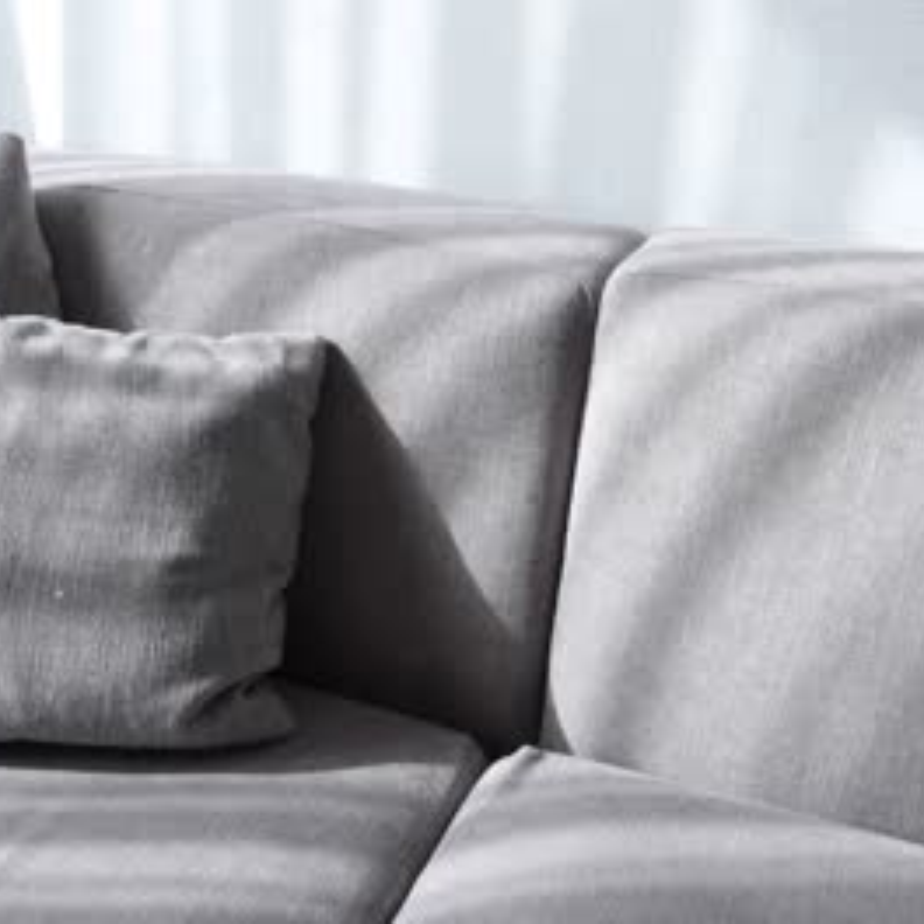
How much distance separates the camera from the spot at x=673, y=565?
Approx. 7.4 ft.

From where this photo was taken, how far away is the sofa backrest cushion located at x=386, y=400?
Approx. 7.7 ft.

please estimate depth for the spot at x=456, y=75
Approx. 8.5 ft.

